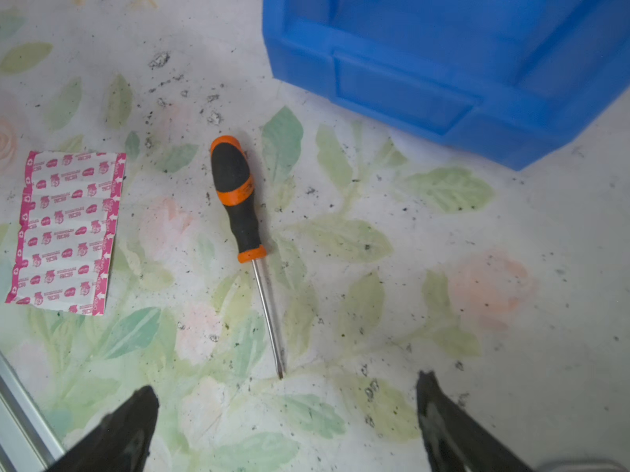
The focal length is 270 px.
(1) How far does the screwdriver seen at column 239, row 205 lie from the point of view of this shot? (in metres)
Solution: ~0.165 m
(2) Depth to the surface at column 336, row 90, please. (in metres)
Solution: ~0.159 m
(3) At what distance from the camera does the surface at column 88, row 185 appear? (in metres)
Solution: ~0.191 m
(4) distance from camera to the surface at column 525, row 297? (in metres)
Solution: ~0.171 m
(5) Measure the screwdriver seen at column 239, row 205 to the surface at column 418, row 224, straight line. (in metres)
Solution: ~0.115 m
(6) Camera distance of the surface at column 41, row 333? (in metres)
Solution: ~0.178 m
